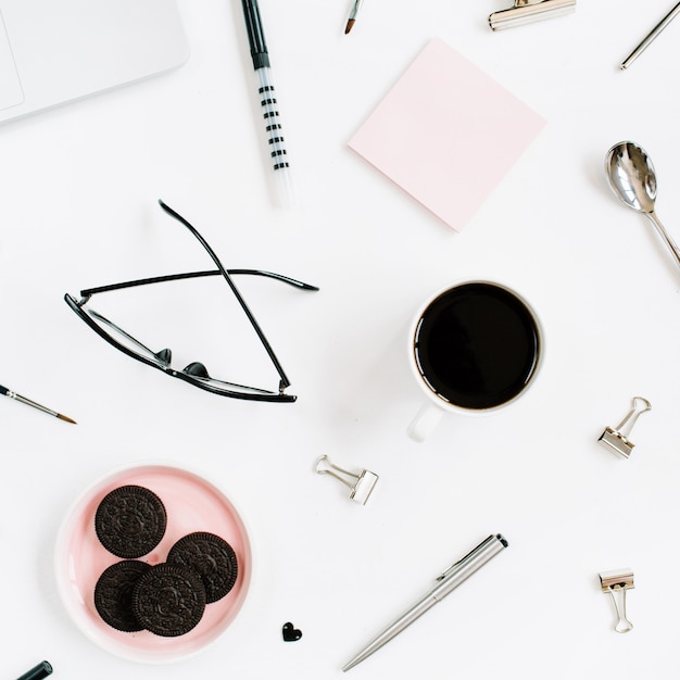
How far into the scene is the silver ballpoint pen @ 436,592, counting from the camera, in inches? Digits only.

23.9

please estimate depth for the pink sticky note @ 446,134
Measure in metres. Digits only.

0.606

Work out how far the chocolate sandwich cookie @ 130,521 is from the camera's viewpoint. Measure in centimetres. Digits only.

59.2

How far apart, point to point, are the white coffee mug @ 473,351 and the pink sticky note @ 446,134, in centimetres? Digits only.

13.4

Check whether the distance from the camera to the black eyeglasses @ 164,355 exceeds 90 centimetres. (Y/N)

N

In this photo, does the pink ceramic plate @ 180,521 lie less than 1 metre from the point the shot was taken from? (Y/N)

Y

